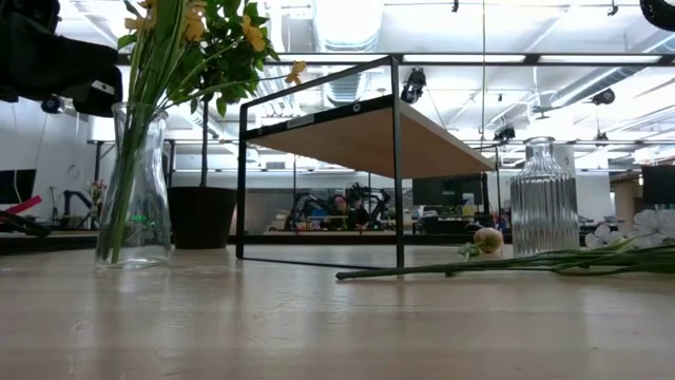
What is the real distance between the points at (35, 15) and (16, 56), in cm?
7.9
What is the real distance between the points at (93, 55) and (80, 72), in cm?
2.1
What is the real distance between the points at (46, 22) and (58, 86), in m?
0.078
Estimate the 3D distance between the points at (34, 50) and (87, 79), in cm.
4.4
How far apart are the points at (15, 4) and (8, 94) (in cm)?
8.5
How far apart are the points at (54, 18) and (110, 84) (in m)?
0.080
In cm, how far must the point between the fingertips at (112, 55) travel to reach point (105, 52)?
0.5
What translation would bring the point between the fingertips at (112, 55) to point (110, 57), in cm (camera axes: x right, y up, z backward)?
0.1, -0.4, 0.4
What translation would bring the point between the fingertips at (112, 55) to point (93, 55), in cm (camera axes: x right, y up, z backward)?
-1.4, -0.2, 0.6
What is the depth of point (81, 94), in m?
0.361
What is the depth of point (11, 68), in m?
0.295
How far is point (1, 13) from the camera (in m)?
0.318
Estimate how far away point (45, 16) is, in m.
0.353
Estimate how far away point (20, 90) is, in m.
0.329
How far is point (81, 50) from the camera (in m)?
0.315
